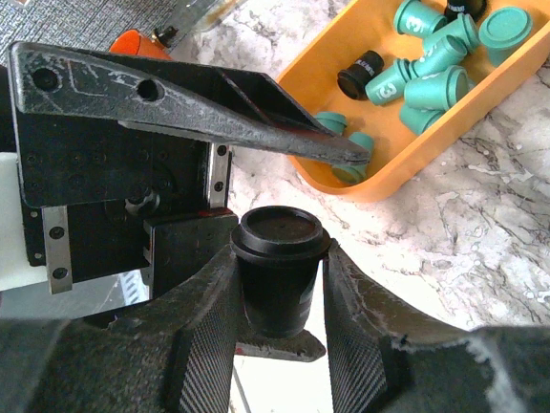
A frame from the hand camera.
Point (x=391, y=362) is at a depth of five centimetres.
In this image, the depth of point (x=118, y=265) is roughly nineteen centimetres.
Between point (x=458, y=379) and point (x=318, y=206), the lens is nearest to point (x=458, y=379).
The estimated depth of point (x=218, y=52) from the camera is fifty-six centimetres.
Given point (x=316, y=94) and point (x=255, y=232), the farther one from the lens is point (x=316, y=94).
